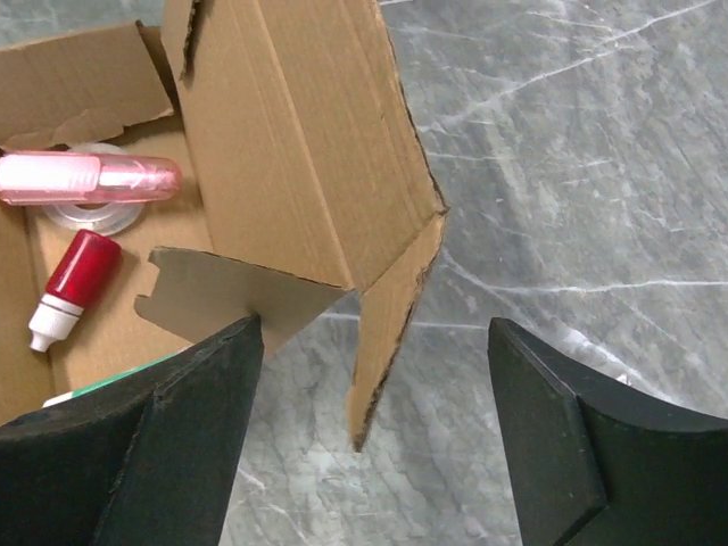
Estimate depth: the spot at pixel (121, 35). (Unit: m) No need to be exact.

0.24

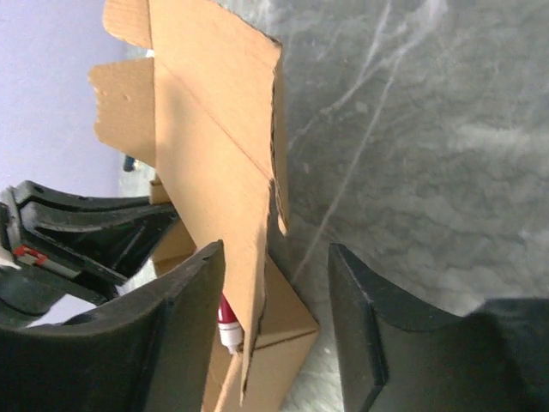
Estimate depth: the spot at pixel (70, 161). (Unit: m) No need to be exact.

0.77

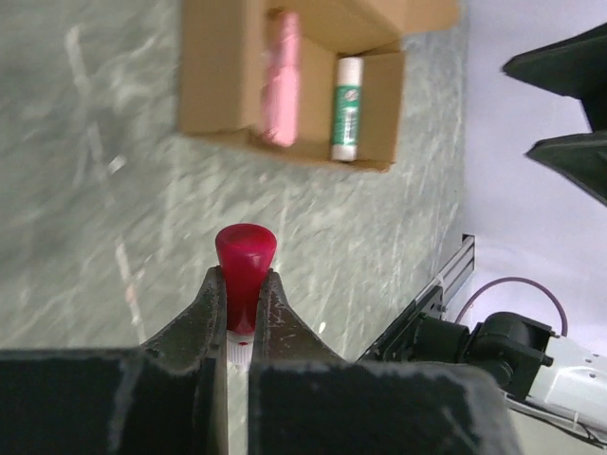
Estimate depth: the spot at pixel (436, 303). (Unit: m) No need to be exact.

0.61

